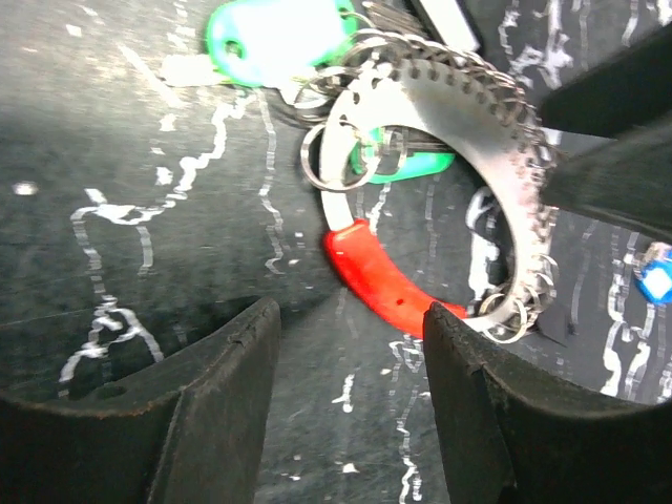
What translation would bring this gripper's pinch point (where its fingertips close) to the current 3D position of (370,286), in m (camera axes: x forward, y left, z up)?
(0.014, -0.008, 0.007)

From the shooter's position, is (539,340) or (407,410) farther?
(539,340)

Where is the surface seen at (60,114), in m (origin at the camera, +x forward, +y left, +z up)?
(0.111, 0.066, 0.033)

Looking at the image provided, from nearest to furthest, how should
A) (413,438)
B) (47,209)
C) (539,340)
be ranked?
(47,209) < (413,438) < (539,340)

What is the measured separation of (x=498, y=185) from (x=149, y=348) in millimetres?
141

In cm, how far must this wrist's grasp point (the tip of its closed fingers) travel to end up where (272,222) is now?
3.8

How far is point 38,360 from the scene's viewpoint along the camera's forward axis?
0.391 ft

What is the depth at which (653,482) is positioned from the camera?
0.126 ft

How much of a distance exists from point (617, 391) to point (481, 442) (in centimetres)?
29.6

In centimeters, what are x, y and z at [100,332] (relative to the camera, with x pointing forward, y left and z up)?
(12.6, 6.4, -2.2)

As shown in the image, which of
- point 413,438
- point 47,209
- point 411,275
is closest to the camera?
point 47,209

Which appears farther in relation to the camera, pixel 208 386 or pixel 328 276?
pixel 328 276

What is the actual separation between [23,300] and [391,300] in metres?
0.112

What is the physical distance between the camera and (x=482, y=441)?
78 mm

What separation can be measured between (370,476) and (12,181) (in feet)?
0.550

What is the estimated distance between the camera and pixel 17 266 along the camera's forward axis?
0.370 feet

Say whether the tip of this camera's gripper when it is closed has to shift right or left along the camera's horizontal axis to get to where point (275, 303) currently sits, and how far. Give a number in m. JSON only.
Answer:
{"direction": "left", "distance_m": 0.023}

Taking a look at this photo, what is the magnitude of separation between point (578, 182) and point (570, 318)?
0.502ft

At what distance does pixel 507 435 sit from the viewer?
6.5cm

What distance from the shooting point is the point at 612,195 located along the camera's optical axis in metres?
0.127

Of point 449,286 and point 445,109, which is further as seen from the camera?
point 449,286

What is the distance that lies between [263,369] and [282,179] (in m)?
0.059

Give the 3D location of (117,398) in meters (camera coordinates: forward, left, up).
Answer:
(0.071, 0.034, -0.023)

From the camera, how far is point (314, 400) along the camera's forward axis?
6.65 inches

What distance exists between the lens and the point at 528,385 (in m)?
0.076

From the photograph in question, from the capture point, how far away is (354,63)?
14.7 cm

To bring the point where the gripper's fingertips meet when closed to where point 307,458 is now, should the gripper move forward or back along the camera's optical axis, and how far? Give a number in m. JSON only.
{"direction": "forward", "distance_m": 0.023}
